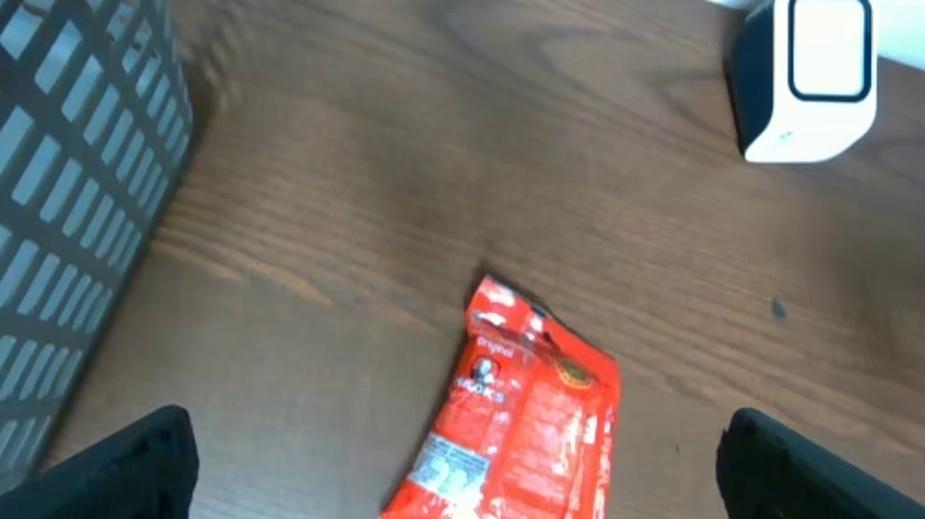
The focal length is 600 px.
Measured against the claw, the red snack packet at (505,490) lies right.
For the fingertips to be even with the grey basket at (26,117), the arm must advance 126mm.
In the photo, the grey basket at (26,117) is found to the left of the gripper.
